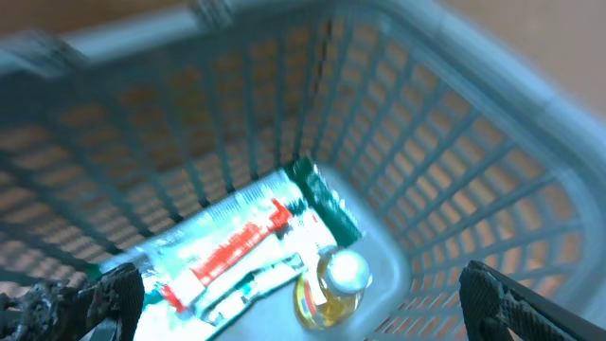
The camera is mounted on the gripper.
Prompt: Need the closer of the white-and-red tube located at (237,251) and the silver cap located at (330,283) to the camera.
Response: The silver cap.

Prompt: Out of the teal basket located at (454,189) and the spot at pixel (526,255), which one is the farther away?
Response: The teal basket located at (454,189).

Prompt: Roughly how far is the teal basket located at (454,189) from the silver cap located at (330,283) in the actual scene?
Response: 153 millimetres.

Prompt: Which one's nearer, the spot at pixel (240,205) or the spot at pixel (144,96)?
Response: The spot at pixel (144,96).

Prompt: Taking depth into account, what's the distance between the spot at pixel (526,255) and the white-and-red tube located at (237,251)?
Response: 257 millimetres.

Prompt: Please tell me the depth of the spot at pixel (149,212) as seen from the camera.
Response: 316 millimetres.

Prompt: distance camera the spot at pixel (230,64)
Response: 243 millimetres.

